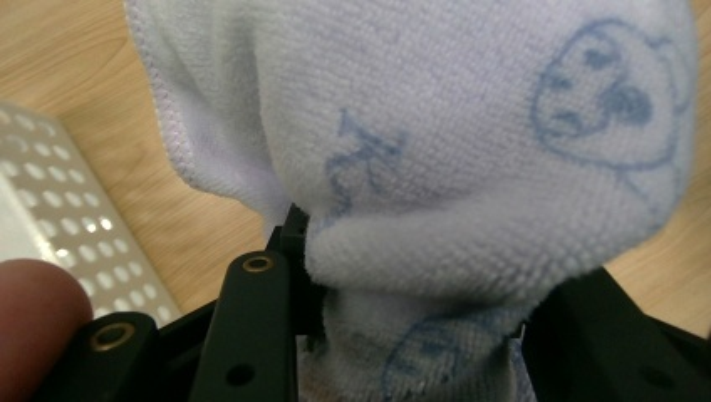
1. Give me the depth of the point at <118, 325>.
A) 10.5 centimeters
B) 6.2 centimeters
B) 6.2 centimeters
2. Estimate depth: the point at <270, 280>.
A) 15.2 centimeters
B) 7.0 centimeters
B) 7.0 centimeters
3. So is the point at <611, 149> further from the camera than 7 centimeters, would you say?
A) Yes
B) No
B) No
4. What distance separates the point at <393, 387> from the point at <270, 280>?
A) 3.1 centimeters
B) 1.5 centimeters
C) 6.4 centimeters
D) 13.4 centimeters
A) 3.1 centimeters
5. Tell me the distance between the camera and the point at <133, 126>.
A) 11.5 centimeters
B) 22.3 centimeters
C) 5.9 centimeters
B) 22.3 centimeters
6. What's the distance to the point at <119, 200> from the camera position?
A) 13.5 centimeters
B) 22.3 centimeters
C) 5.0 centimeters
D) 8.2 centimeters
B) 22.3 centimeters
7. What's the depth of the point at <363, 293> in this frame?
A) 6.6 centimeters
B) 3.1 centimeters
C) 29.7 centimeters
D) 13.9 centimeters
A) 6.6 centimeters
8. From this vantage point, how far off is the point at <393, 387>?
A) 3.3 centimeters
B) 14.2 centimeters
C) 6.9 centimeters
C) 6.9 centimeters
